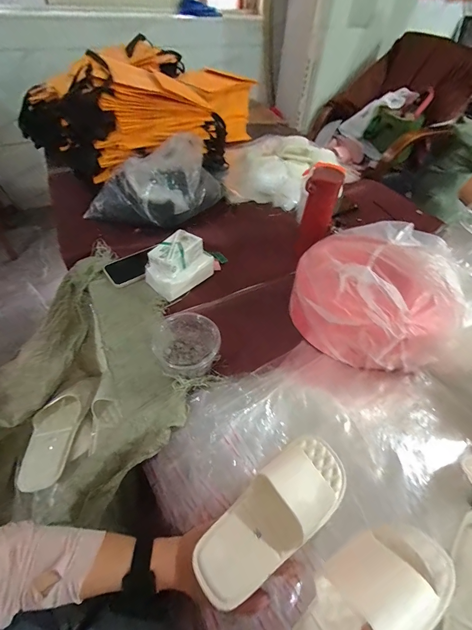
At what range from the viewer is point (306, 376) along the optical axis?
21.97 inches

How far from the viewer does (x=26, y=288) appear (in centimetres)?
136.0

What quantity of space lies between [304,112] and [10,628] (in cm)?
206.1

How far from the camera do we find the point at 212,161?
3.300 ft

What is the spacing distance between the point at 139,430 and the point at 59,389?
0.996ft

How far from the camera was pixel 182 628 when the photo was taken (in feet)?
1.252

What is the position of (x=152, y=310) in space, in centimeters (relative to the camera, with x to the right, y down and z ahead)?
(-16.6, -0.9, 63.3)

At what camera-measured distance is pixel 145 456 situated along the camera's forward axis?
0.472 metres

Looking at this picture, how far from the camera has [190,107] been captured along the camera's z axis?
85.2 cm

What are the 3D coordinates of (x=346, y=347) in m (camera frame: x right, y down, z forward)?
(0.193, 0.057, 0.554)

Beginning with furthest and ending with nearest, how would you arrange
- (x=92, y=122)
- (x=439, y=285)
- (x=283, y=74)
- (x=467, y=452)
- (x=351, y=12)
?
(x=283, y=74) > (x=351, y=12) > (x=92, y=122) > (x=439, y=285) > (x=467, y=452)

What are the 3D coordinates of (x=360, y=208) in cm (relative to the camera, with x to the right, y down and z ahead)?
(37.2, -31.7, 95.2)

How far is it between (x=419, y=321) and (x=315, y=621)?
1.328 feet

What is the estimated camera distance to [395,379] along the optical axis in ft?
1.918

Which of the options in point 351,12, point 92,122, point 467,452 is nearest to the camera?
point 467,452

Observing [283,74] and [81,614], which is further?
[283,74]

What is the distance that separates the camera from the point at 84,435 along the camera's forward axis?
63.1 cm

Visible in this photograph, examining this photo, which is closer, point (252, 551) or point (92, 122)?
point (252, 551)

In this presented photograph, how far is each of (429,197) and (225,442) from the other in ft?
5.932

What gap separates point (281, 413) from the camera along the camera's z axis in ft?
1.686

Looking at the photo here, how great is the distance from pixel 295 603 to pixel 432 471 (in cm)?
25.5

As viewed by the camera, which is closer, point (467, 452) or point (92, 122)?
point (467, 452)

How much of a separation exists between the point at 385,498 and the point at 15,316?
149.5 centimetres
